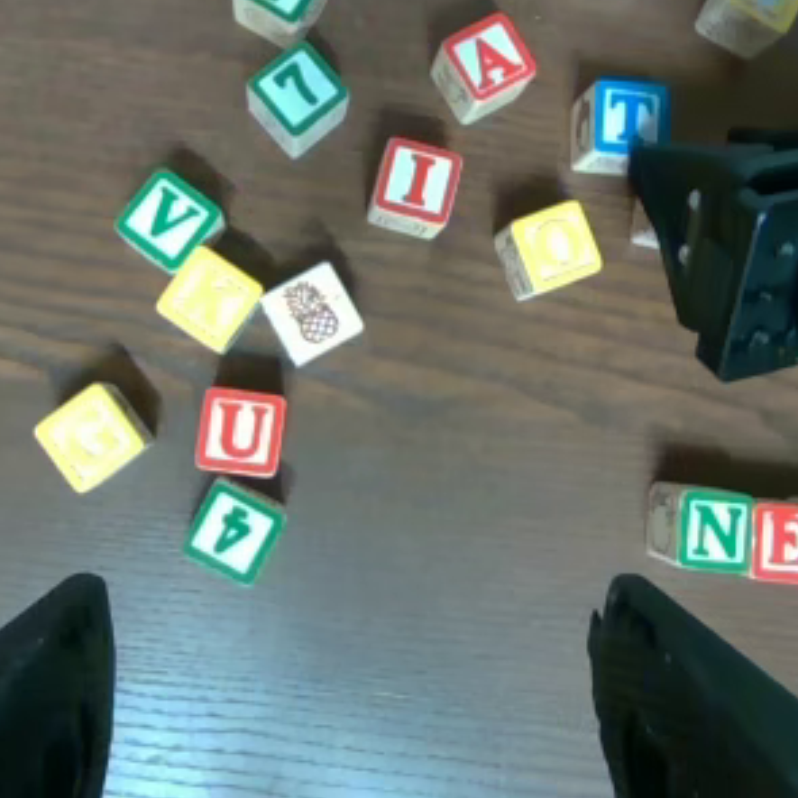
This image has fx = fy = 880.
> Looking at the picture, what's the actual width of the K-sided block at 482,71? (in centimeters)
3.8 centimeters
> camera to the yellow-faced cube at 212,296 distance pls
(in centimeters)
33.2 centimeters
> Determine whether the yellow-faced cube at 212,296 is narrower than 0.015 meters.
no
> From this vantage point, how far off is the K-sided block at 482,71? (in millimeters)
349 millimeters
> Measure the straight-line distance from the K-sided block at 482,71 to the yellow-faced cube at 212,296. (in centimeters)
13.9 centimeters
